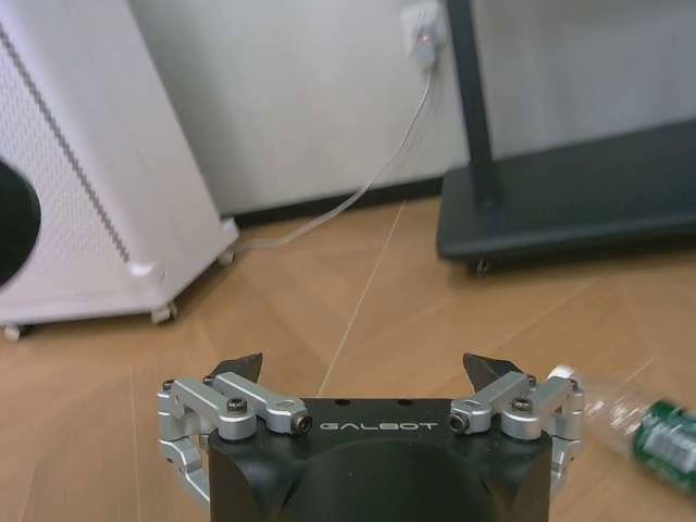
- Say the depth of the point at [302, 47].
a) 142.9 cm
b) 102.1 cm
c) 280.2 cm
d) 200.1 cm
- b) 102.1 cm
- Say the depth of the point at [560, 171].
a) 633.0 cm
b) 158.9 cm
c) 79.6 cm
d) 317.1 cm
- c) 79.6 cm
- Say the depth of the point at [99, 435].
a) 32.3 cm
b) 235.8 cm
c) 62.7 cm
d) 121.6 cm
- c) 62.7 cm
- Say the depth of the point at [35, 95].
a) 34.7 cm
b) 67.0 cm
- b) 67.0 cm
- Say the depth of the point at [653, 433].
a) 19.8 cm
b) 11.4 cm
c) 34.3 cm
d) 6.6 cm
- c) 34.3 cm
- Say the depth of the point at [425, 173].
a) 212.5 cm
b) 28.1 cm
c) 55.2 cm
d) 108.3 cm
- d) 108.3 cm
